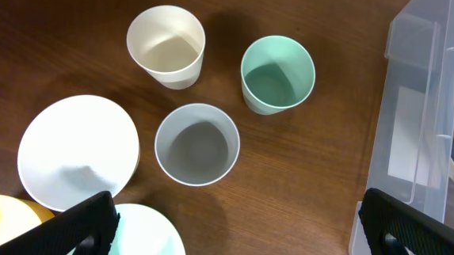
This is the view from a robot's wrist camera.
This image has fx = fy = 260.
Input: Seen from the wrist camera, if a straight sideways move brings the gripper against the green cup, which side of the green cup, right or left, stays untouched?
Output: right
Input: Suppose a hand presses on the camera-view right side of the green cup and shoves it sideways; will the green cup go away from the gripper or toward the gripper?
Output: toward the gripper
